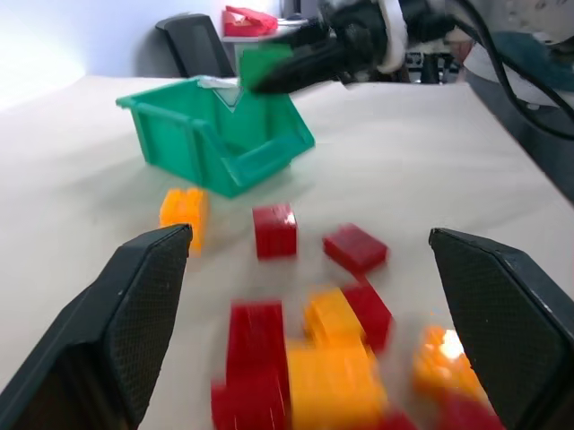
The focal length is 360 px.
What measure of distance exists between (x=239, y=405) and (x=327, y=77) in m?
0.217

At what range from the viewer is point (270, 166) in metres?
0.365

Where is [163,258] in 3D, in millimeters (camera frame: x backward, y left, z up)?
(-80, 28, -10)

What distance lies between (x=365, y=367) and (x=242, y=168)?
8.94 inches

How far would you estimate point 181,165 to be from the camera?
0.380m

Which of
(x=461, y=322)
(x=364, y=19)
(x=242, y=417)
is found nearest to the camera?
(x=461, y=322)

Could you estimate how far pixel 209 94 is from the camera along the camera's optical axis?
0.442m

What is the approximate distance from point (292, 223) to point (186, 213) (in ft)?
0.287

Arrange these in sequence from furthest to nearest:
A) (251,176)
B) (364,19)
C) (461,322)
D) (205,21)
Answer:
(205,21) → (251,176) → (364,19) → (461,322)

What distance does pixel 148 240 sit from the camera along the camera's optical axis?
80 millimetres

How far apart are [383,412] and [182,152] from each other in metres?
0.301

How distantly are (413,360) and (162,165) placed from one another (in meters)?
0.330

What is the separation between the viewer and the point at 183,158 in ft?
1.218

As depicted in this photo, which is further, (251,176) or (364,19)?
(251,176)

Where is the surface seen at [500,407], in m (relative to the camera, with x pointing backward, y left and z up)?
(-0.070, -0.043, -0.039)

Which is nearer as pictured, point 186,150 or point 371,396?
point 371,396

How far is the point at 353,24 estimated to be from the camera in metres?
0.240

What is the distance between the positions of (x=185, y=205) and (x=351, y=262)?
0.475 ft

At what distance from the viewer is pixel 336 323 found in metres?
0.195

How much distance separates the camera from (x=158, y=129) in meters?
0.371

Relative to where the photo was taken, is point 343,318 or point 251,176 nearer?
point 343,318

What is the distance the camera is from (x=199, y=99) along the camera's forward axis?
441 millimetres

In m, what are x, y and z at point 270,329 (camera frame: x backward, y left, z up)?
(-0.198, 0.010, -0.064)
